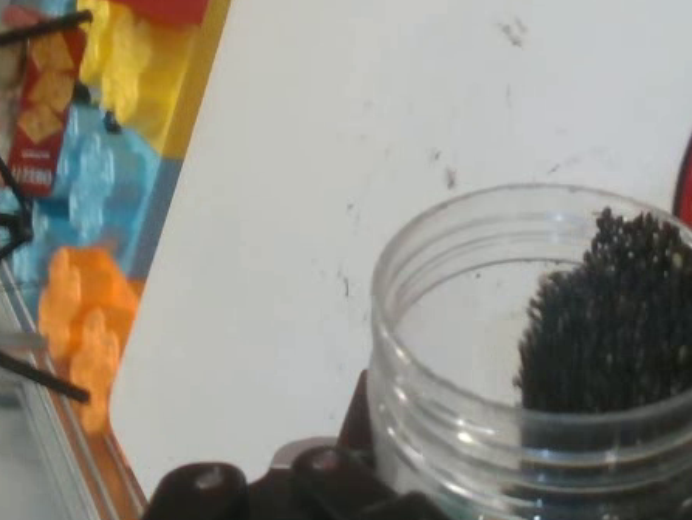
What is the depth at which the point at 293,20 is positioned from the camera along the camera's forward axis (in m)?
0.620

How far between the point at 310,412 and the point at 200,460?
0.137 metres

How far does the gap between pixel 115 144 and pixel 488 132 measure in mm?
658

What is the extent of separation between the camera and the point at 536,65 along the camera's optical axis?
0.440m

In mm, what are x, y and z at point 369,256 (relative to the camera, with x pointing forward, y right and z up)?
(529, 13, 2)

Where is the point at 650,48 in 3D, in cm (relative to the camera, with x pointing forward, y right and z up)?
(38.9, 12.6, 8.8)

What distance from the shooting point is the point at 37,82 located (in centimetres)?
109.1

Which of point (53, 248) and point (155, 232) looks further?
point (53, 248)

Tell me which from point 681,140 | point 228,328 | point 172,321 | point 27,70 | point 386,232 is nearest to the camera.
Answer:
point 681,140

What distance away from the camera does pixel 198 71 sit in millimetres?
960

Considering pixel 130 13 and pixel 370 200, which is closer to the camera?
pixel 370 200

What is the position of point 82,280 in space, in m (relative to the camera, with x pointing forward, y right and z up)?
(1.046, -0.292, -0.023)

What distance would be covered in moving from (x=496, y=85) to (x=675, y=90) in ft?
0.336

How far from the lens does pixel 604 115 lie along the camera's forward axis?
40.5 centimetres

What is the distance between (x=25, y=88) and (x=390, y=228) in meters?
0.723

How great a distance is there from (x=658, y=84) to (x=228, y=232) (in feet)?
1.163

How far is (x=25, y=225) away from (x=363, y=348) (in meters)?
0.691

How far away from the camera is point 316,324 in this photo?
56.5cm

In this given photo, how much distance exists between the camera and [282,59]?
62.6cm

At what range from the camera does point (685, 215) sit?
30.1cm

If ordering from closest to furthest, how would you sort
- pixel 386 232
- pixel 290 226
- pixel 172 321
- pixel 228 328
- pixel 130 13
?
1. pixel 386 232
2. pixel 290 226
3. pixel 228 328
4. pixel 172 321
5. pixel 130 13

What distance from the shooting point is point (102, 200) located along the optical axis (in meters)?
1.008

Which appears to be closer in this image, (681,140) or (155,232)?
(681,140)
